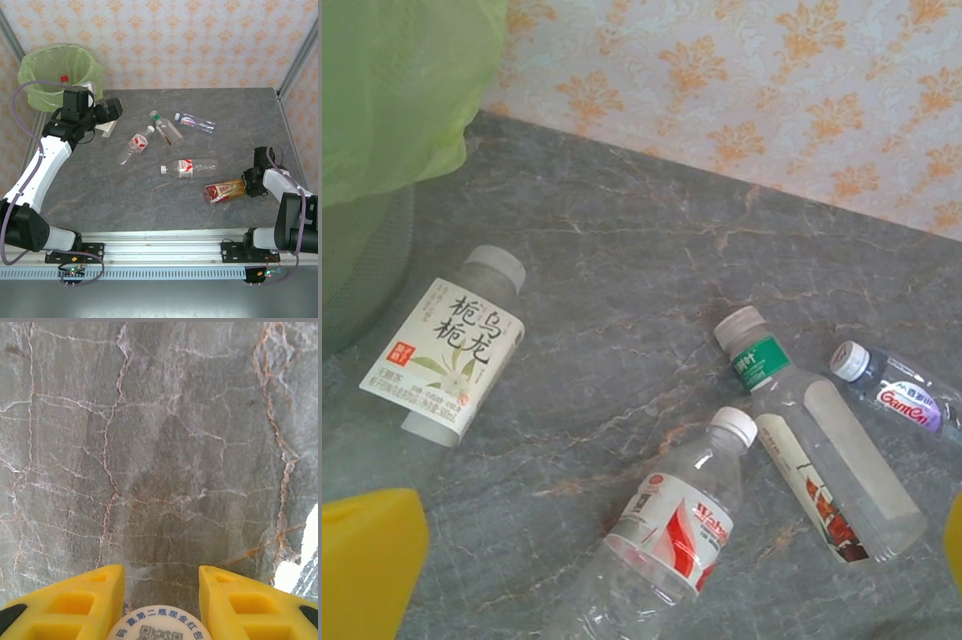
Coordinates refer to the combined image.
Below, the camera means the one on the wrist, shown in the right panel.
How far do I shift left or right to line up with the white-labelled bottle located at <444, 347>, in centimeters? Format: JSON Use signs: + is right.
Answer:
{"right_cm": -14.0}
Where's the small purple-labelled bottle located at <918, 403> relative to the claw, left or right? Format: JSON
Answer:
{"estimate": "right"}
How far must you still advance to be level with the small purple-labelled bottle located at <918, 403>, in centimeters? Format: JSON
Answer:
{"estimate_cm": 29.5}
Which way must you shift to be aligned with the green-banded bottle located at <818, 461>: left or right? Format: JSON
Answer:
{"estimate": "right"}
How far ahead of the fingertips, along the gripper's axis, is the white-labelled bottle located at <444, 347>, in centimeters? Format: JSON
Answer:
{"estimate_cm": 19.6}
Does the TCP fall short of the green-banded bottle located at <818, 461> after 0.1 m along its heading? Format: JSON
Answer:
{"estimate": true}
